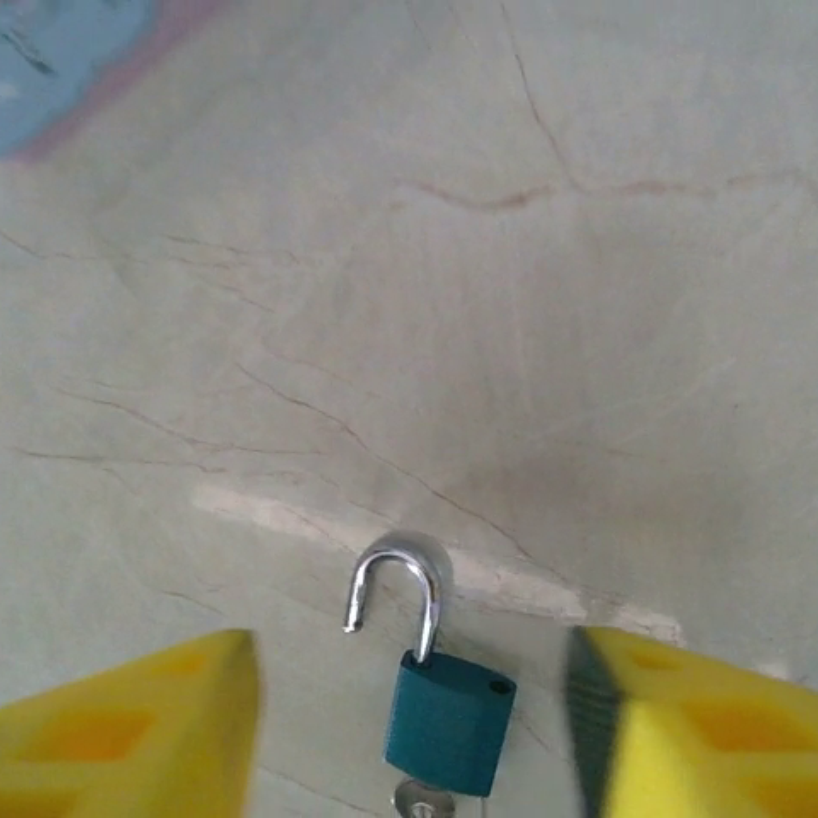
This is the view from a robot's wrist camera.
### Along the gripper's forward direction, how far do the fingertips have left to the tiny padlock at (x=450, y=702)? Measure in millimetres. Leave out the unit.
28

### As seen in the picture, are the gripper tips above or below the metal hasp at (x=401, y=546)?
below

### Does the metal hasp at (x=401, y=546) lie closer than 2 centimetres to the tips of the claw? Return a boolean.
false

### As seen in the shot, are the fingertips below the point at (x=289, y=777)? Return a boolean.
false

